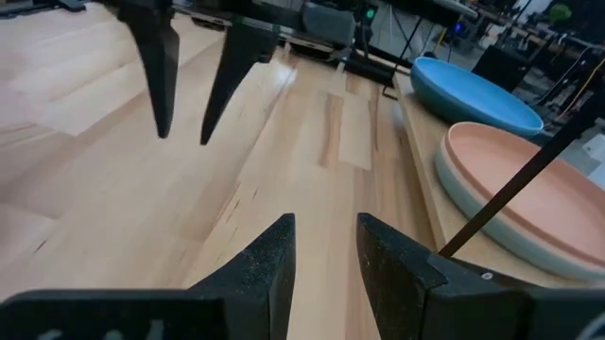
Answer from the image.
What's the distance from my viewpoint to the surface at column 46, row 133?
It's 9.8 in away.
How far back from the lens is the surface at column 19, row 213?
Close to 7.6 in.
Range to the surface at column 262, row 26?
The surface at column 262, row 26 sits about 7.0 in away.
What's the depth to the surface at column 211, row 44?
It's 19.3 in away.
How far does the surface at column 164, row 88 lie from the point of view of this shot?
Somewhere near 7.3 in.
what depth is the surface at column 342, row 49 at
I'd estimate 7.3 in.
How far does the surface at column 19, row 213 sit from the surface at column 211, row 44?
About 14.8 in apart.
